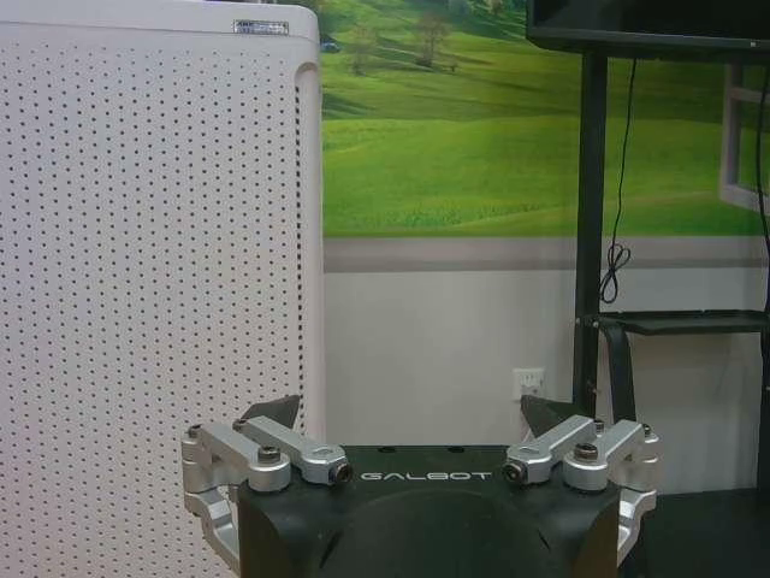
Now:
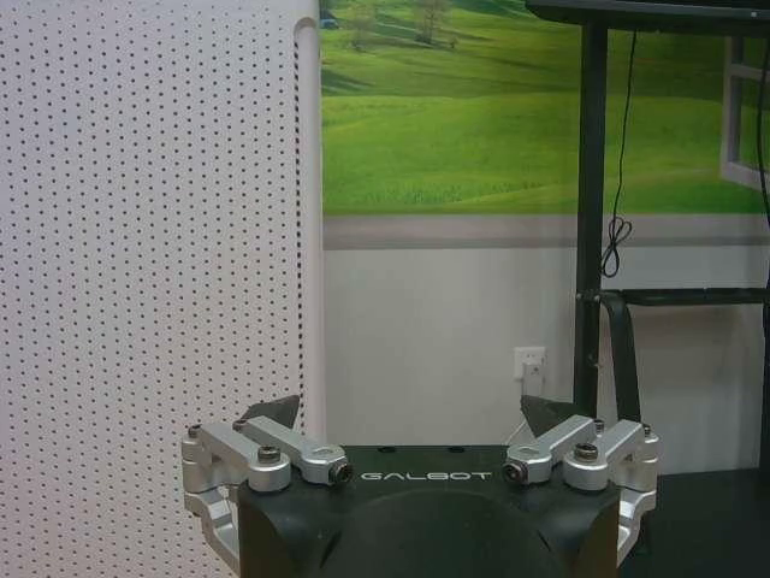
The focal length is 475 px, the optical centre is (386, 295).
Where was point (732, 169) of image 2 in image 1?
[731, 191]
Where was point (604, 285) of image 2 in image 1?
[603, 309]
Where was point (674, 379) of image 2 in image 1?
[672, 400]
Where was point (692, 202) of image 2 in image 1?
[691, 225]
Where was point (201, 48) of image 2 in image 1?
[202, 93]
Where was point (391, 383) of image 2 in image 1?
[391, 404]
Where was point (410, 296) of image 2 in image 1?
[410, 318]
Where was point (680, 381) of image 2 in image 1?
[678, 401]
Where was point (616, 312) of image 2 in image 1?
[614, 339]
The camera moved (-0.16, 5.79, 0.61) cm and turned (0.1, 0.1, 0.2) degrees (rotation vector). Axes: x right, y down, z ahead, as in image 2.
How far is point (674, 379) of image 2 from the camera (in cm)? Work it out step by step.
Match in image 1: (672, 400)
Lens distortion: small
With the camera's turn undone = (672, 400) rotated by (-0.1, -0.1, -0.2) degrees = (671, 400)
Parallax in y = 400 - 379 = 21 px
Pixels from centre = 400 - 295 = 105 px
Depth = (focal length * move down - pixels from centre * move ahead) / parallax = (475 * 5.79 - 105 * 0.61) / 21 = (2750.25 - 64.05) / 21 = 2686.2 / 21 = 127.9 cm
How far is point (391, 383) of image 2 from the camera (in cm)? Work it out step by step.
Match in image 1: (391, 404)
Lens distortion: small
With the camera's turn undone = (391, 404) rotated by (-0.1, -0.1, -0.2) degrees = (391, 405)
Parallax in y = 405 - 383 = 22 px
Pixels from centre = 405 - 295 = 110 px
Depth = (focal length * move down - pixels from centre * move ahead) / parallax = (475 * 5.79 - 110 * 0.61) / 22 = (2750.25 - 67.1) / 22 = 2683.15 / 22 = 122.0 cm
